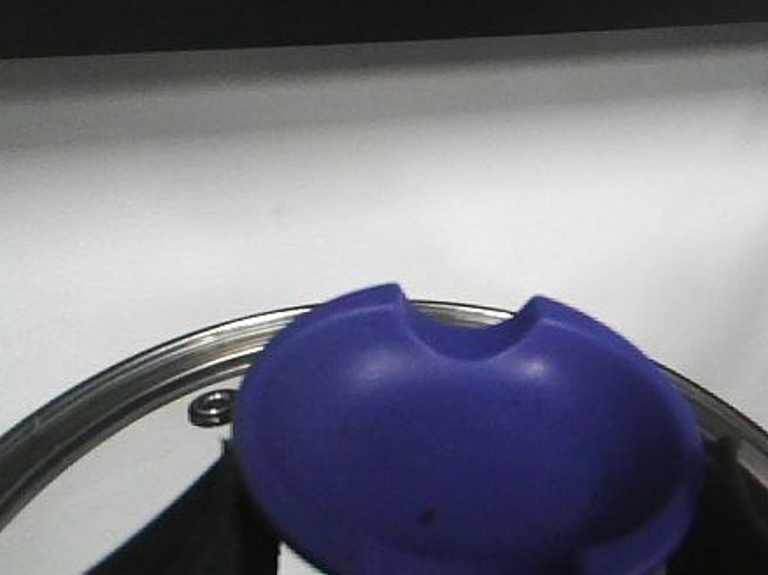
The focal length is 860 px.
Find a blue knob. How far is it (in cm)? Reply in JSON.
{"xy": [488, 475], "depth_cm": 11.6}
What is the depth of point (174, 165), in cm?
29.1
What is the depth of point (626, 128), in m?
0.369
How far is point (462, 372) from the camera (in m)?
0.129
